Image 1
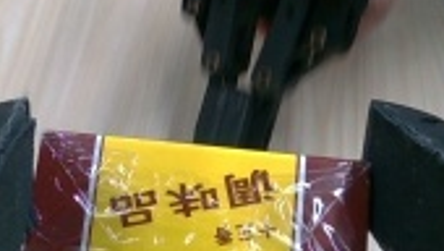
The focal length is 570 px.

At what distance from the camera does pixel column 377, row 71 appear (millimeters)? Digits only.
283
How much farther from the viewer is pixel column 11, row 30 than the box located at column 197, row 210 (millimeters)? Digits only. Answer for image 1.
202
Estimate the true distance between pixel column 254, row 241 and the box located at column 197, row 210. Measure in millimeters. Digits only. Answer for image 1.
10
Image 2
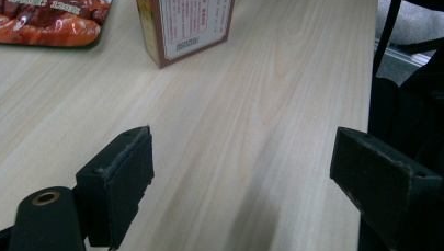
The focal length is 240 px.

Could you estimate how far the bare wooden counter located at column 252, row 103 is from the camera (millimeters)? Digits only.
161
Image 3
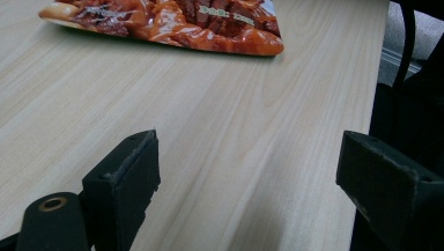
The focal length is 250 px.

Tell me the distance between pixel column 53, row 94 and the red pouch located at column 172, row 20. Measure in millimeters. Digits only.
90
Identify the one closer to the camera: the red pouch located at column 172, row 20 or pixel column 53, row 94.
pixel column 53, row 94
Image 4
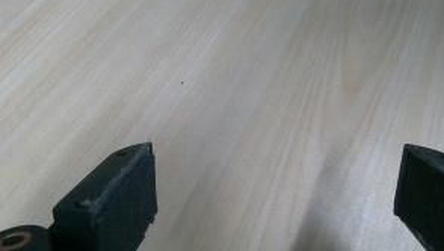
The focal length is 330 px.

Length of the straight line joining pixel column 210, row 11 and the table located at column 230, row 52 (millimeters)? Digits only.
30
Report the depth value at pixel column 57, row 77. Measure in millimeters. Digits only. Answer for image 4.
150
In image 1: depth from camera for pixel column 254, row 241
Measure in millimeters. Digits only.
86
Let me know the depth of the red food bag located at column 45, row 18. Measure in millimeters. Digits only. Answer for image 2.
164
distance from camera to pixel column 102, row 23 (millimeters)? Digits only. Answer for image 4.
168
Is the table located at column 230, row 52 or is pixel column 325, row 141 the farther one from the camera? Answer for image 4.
table located at column 230, row 52
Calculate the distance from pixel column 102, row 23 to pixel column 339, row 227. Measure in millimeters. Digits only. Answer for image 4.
144
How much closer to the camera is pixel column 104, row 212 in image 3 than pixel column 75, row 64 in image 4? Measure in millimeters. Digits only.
89
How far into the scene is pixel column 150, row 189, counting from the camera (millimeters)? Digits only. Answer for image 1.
87
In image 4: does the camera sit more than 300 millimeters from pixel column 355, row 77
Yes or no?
No.
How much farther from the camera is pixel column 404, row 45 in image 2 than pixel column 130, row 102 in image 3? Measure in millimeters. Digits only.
988
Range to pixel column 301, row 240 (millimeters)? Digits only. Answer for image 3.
124
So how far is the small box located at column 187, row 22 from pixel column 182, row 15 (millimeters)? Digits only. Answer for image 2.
7
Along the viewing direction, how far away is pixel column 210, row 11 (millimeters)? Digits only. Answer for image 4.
176
